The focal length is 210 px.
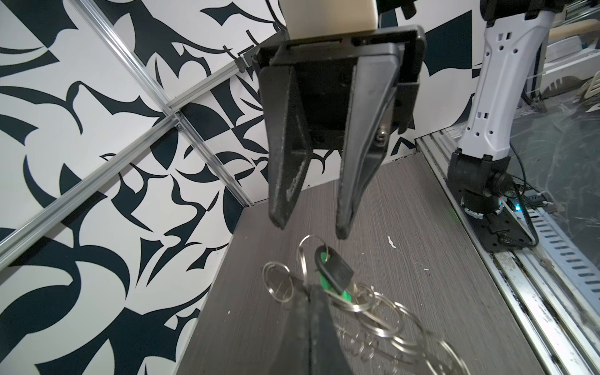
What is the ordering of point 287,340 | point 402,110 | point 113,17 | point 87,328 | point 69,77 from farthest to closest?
point 113,17, point 69,77, point 87,328, point 402,110, point 287,340

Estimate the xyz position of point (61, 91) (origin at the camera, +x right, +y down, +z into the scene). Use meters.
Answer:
(-0.568, -0.187, 0.481)

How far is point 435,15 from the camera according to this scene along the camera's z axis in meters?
0.520

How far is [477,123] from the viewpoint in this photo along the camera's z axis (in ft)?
1.175

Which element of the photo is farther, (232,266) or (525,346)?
(232,266)

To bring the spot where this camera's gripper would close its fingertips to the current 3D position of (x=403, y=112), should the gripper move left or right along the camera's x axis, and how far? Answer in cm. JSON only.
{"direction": "right", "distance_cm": 6.6}

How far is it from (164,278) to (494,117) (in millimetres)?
817

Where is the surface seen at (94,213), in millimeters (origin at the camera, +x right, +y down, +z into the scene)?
(-491, 74, 480)

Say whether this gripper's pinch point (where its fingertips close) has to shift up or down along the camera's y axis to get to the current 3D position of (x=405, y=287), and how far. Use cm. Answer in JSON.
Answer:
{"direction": "down", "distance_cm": 15.0}

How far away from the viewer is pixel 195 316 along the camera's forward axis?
2.041 feet

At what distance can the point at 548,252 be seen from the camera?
13.96 inches

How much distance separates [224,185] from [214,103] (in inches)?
12.43

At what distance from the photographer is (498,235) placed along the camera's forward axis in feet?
1.297

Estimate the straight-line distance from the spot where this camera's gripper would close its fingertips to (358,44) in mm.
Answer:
130

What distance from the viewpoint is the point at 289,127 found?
11.4cm

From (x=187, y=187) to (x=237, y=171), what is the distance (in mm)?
200

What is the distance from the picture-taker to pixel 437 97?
631 millimetres

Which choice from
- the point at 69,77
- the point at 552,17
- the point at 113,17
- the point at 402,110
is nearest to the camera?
the point at 402,110

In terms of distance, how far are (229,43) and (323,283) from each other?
66.9 cm

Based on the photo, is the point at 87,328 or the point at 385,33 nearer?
the point at 385,33

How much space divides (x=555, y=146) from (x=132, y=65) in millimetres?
1137

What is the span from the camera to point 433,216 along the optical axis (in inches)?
19.54

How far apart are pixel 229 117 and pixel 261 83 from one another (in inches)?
26.58

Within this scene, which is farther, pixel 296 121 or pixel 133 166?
pixel 133 166

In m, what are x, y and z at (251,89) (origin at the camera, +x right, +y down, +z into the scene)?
(-0.177, -0.268, 0.665)

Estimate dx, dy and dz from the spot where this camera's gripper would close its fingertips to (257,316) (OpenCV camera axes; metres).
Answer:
(-0.124, 0.265, 0.421)

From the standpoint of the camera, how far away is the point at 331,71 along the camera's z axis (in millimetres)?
118
